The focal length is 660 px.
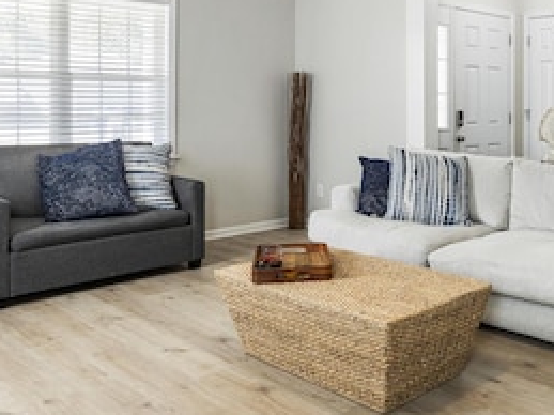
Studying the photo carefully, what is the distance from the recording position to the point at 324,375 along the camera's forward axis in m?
2.85

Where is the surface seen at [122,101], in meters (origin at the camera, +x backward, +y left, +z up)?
(-5.54, 1.19, 0.87)

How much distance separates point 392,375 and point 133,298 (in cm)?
225

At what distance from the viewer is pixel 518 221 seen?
151 inches

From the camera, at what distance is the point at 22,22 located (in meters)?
5.02

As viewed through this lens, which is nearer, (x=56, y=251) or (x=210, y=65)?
(x=56, y=251)

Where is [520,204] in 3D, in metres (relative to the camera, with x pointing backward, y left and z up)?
(-3.84, -1.48, 0.01)

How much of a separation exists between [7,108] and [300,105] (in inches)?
96.6

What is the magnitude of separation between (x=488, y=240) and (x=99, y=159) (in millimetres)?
2756

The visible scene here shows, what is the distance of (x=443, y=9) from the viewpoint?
571cm

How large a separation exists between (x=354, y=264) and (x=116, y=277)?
208 cm

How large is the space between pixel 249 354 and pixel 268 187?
3272 millimetres

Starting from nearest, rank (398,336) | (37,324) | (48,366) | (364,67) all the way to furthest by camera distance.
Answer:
1. (398,336)
2. (48,366)
3. (37,324)
4. (364,67)

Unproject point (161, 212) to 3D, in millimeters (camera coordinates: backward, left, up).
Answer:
(-4870, 758, -14)

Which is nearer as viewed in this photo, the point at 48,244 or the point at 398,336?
the point at 398,336

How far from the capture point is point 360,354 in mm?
2609

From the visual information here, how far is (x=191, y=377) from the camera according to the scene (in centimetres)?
313

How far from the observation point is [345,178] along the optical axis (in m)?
6.16

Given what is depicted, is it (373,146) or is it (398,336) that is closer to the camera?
(398,336)

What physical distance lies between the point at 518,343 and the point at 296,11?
13.9 ft

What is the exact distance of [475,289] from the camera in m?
2.75

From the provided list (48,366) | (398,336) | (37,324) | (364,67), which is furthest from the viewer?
(364,67)

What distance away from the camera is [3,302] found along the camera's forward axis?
4.34 m
